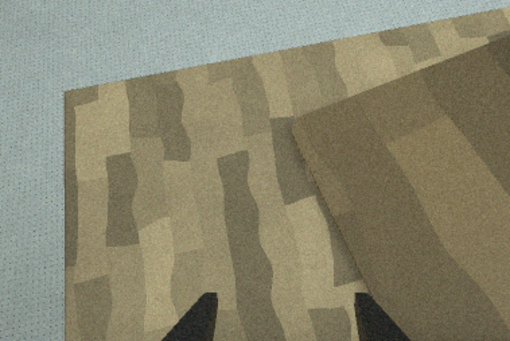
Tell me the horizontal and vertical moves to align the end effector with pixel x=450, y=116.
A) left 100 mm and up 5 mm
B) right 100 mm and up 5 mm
B)
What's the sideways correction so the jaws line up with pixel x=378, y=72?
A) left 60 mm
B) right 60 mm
B)
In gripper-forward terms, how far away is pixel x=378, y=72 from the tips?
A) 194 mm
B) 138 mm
A)
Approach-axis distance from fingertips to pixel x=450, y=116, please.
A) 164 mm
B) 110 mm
A)
